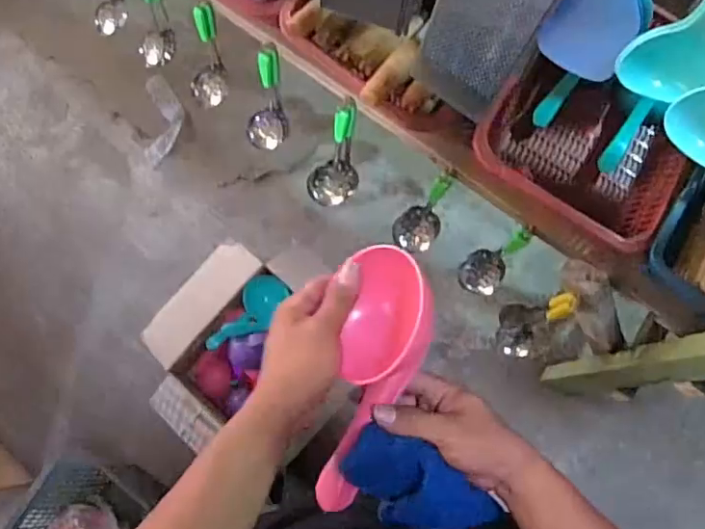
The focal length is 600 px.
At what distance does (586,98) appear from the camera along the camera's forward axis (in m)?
0.708

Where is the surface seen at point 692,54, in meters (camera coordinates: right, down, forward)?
(0.214, -0.130, 0.313)

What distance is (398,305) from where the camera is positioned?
0.421 m

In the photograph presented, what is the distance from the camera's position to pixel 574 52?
0.386 metres

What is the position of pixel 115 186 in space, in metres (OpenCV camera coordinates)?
(-0.575, -0.171, 1.348)

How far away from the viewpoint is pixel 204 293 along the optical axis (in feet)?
3.847

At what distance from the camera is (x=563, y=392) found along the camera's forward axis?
1.313 metres

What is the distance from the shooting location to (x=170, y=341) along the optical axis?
117.1cm

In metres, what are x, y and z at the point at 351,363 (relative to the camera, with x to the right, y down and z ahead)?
(-0.001, 0.071, 0.424)

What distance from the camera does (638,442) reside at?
133.3 cm

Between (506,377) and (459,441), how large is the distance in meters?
0.981

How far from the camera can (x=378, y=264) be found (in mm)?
421

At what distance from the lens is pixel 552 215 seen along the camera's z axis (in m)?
0.689
